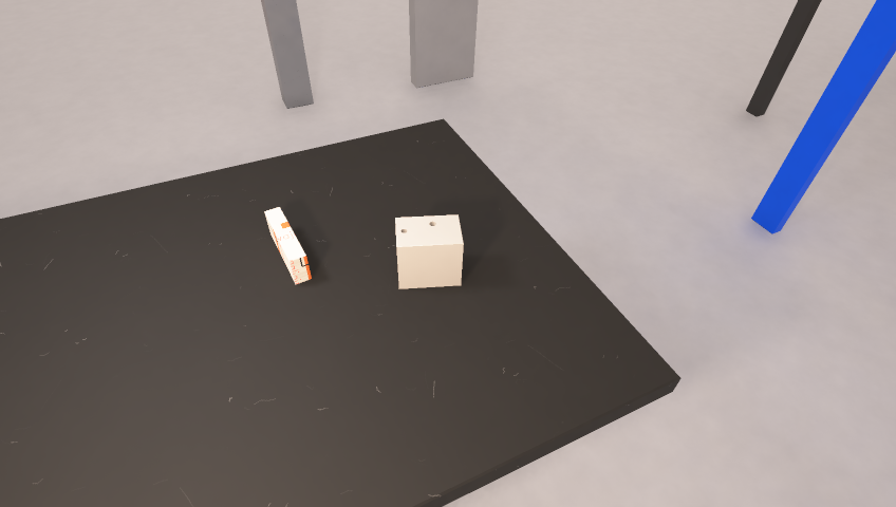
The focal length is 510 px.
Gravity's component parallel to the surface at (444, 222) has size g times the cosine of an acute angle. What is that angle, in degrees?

About 90 degrees

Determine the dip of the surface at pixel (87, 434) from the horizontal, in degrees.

About 0 degrees

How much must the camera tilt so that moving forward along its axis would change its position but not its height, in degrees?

About 44 degrees

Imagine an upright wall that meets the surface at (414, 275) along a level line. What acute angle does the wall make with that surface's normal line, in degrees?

About 90 degrees

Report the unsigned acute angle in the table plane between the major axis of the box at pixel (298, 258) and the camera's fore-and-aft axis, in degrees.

About 32 degrees

